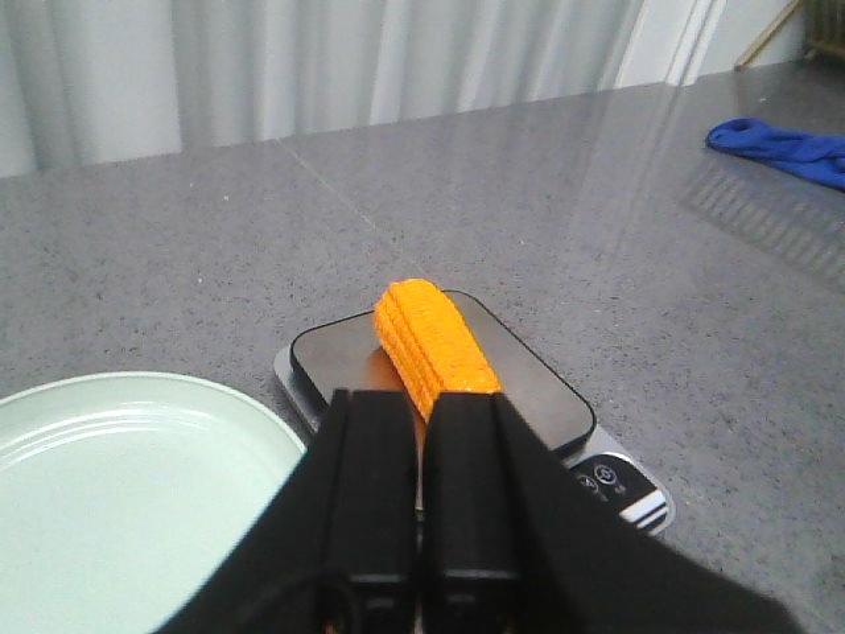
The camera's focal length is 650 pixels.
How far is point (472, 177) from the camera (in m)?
0.671
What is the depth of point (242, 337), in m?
0.426
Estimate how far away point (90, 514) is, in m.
0.305
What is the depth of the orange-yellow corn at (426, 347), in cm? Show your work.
Real span ≈ 4.6 cm
Edge pixels: (394, 365), (466, 326)
Span in the image = √((466 - 394)² + (365 - 326)²) = 82 px
Depth = focal length · real span / span in the image = 650 · 4.6 / 82 = 36.5 cm
